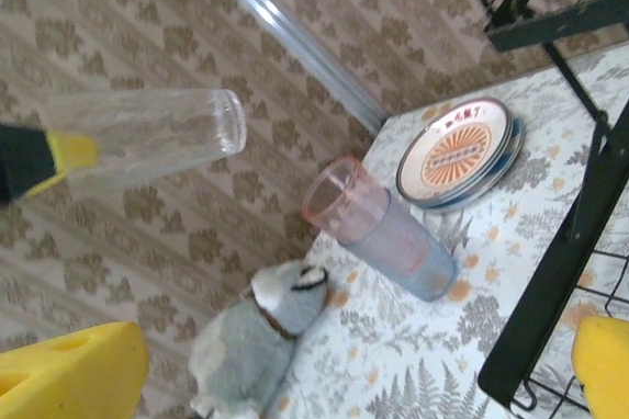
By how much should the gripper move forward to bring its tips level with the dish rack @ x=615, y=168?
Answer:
291 millimetres
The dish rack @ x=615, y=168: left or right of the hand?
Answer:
right
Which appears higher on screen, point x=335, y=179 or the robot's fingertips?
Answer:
point x=335, y=179
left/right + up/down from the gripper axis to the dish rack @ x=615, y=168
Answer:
right: 244 millimetres; down: 88 millimetres
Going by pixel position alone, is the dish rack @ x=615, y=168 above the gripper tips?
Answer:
yes
